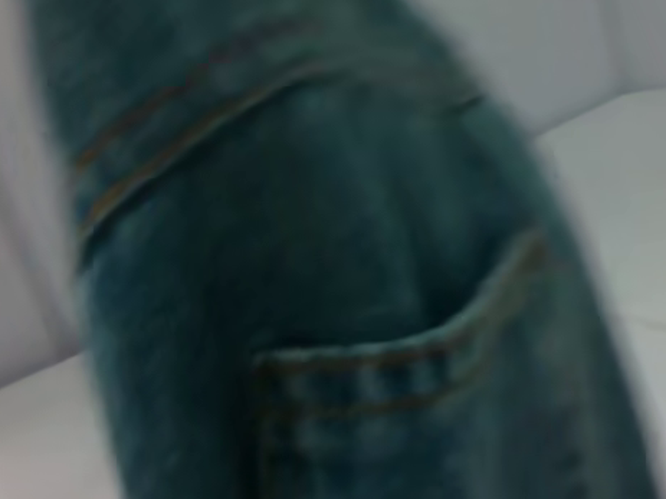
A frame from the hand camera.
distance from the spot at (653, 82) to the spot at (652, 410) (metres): 0.745
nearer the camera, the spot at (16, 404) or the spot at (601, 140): spot at (16, 404)
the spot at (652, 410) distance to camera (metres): 0.401
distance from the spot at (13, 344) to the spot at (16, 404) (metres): 0.056
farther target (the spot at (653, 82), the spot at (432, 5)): spot at (653, 82)
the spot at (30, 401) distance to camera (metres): 0.633
